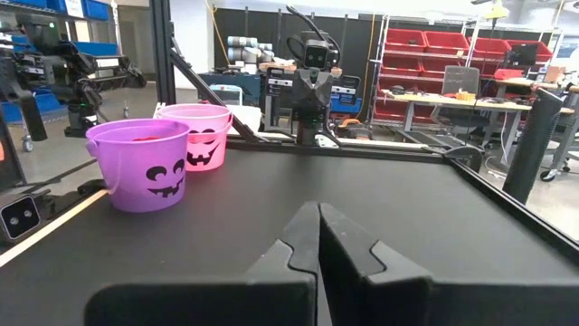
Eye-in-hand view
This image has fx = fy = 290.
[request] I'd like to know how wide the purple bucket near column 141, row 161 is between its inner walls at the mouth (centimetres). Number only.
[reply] 13.6
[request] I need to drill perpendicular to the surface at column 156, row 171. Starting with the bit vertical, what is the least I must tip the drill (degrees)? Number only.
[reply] 84
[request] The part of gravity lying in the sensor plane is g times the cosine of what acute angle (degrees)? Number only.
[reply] 21
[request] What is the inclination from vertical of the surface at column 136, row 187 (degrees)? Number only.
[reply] 6
